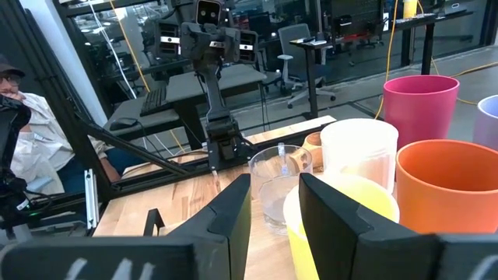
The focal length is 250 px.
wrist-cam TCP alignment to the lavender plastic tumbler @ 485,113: 0.180m right / 0.003m up.
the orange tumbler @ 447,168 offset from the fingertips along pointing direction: 0.113m.
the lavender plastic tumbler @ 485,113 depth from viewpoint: 0.206m.
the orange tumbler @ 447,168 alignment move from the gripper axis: 0.169m right / 0.051m down.
